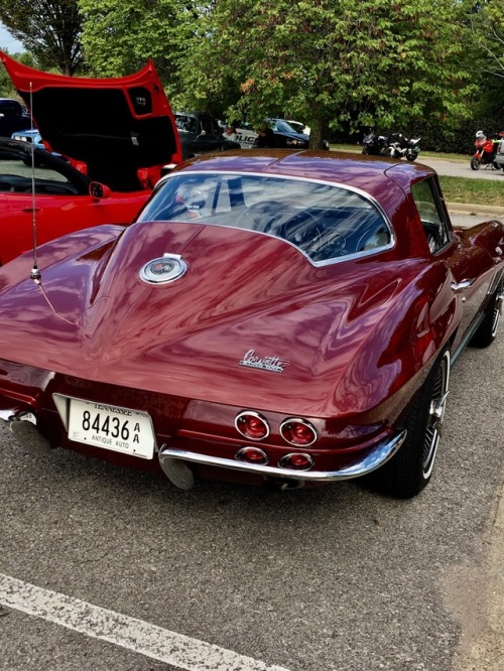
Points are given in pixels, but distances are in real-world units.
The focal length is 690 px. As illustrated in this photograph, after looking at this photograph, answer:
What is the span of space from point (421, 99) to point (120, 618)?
615 inches

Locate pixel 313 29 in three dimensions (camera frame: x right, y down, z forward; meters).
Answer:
(1.38, -6.83, 15.38)

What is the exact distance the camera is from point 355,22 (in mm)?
14820

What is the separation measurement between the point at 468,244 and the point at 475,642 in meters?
2.84

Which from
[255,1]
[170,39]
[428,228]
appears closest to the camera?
[428,228]

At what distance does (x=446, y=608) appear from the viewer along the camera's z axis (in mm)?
2451

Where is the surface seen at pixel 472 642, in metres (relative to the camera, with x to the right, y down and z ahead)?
(0.73, 1.02, 2.28)

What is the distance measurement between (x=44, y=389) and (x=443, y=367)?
1.85 m

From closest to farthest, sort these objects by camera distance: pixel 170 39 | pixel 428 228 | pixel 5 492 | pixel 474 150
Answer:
pixel 5 492 < pixel 428 228 < pixel 170 39 < pixel 474 150

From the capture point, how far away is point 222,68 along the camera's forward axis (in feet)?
52.2

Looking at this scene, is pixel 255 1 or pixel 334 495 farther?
pixel 255 1

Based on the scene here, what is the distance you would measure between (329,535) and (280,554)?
0.84ft

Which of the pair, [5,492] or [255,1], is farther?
[255,1]

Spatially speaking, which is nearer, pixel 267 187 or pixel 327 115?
pixel 267 187

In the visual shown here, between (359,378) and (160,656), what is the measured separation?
1.13m

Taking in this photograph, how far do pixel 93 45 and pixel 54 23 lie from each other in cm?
1528

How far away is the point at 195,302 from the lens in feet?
9.53

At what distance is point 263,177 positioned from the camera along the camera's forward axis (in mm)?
3633

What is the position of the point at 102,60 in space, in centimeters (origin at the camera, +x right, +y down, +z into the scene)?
(-522, -957, 2402)

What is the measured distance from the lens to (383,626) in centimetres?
236

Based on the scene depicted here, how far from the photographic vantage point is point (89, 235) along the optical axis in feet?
13.4

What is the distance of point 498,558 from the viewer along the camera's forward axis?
2.76 metres

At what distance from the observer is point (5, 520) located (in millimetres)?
2893
